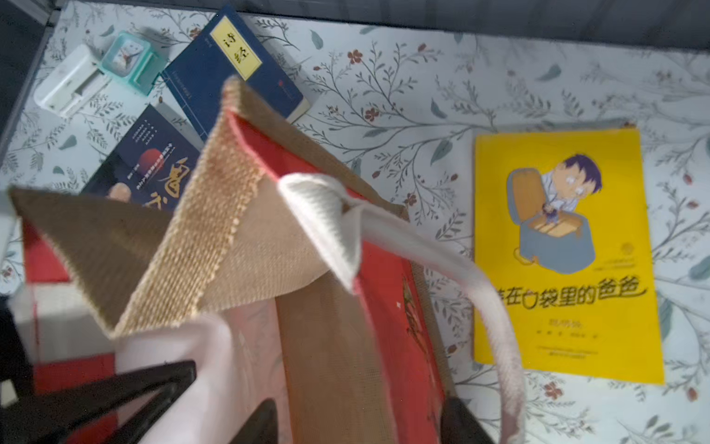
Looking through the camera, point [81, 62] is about 43.5 cm away.
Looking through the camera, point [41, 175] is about 47.0 cm away.
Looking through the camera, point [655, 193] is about 28.4 cm away.
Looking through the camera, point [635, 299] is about 25.3 cm away.
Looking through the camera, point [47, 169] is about 47.0 cm away.
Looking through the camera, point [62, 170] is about 46.3 cm away.
